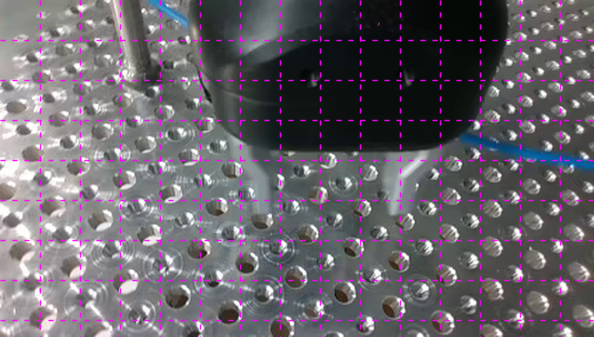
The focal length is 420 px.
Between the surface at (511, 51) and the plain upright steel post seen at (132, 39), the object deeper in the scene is the surface at (511, 51).
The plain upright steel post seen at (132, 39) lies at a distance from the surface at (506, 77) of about 20.6 cm.
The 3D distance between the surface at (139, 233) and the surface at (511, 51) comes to 24.1 cm.
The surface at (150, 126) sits 19.7 cm from the camera.
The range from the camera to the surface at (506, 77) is 25.3 cm.
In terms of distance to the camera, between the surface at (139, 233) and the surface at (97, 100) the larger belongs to the surface at (97, 100).
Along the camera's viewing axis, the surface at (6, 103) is 19.2 cm out.
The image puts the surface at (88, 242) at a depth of 16.5 cm.
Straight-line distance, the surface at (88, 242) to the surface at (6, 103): 8.2 cm.
